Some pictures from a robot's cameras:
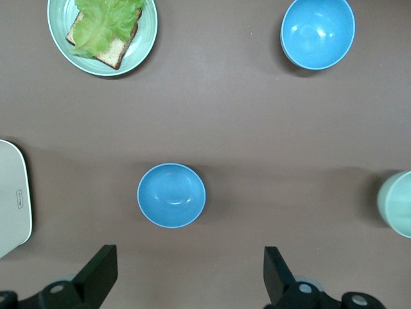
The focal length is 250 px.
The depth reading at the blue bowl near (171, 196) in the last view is 534 mm.
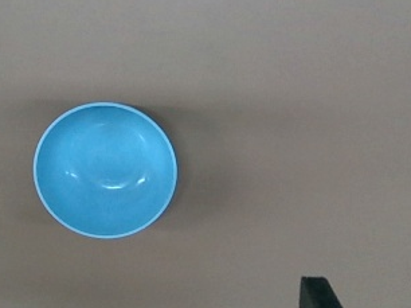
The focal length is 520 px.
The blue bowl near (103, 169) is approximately 136 mm in width.
